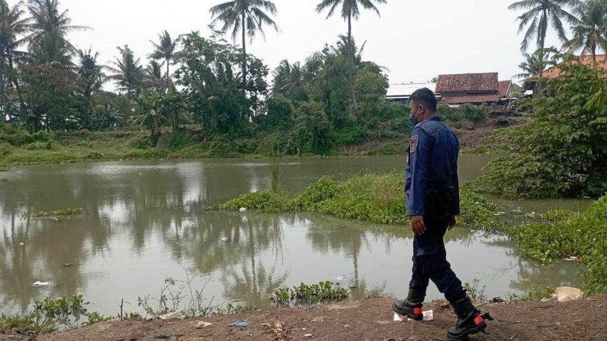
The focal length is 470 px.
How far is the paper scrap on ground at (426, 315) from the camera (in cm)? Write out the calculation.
Endpoints: (392, 318), (433, 314)
Physical size ≈ 29.5 cm
Apparent size = √((433 − 392)² + (318 − 314)²) = 41 px
Distance = focal length × physical size ÷ apparent size = 470 × 29.5 ÷ 41 = 338.2 cm
